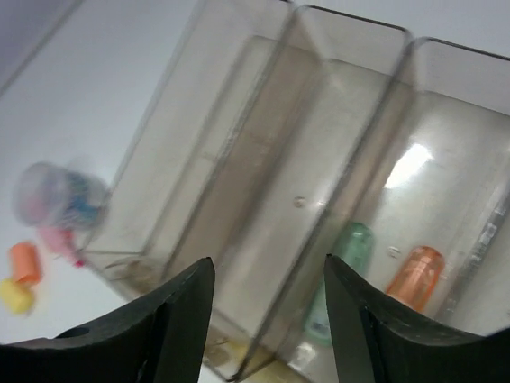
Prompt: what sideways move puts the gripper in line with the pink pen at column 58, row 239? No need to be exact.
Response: 22 centimetres left or so.

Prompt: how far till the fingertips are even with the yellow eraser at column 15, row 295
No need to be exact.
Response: Looks like 9 centimetres.

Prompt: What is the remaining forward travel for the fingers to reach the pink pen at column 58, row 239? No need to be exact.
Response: Something like 13 centimetres.

